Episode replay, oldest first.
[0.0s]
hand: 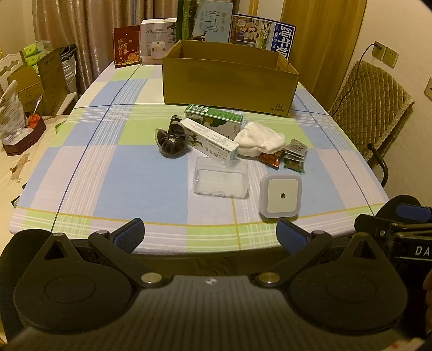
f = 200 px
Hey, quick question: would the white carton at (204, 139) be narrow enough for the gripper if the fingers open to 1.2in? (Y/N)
N
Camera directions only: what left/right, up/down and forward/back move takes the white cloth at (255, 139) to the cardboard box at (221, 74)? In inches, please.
2.3in to the left / 6.7in up / 3.1in forward
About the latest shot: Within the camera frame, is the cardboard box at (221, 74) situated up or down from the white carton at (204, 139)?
up
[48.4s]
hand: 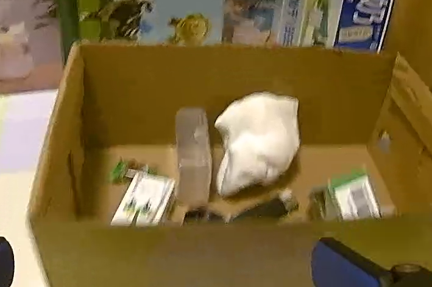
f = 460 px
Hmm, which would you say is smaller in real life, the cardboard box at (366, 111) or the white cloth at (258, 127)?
the white cloth
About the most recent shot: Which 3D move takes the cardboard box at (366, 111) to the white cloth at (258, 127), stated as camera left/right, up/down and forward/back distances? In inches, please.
5.4in to the left / 0.7in down / 1.8in back
